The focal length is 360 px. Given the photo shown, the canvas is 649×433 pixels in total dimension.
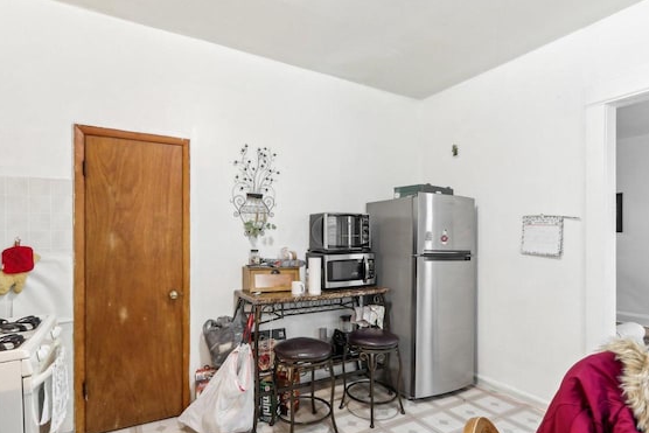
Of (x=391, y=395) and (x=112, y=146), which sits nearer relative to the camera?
(x=112, y=146)

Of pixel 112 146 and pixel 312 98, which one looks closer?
pixel 112 146

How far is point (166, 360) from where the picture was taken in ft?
8.42

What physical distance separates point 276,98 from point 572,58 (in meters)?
2.29

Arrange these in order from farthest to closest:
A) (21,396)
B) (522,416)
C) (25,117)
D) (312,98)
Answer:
(312,98), (522,416), (25,117), (21,396)

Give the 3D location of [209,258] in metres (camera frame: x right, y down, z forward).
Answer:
(-0.89, 0.33, 2.76)

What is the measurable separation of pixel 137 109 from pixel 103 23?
589 millimetres

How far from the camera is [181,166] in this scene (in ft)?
8.81

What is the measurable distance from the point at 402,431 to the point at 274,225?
181cm

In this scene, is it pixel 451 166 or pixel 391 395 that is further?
pixel 451 166

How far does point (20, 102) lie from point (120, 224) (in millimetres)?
935

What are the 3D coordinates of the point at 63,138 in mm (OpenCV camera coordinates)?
(-1699, -507, 2332)

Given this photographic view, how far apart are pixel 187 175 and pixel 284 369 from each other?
5.43 feet

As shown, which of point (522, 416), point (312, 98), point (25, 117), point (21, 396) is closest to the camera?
point (21, 396)

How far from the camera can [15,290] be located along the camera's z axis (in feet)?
7.02

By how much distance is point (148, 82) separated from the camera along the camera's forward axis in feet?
8.54

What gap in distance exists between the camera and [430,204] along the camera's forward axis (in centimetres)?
292

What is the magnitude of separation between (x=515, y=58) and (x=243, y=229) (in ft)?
8.84

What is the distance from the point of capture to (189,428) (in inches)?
95.4

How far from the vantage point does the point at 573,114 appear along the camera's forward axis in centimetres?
269

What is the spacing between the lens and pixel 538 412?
2.69 meters

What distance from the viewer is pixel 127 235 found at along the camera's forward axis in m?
2.49

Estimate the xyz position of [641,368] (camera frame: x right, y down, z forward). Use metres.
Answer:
(1.03, 0.50, 1.16)
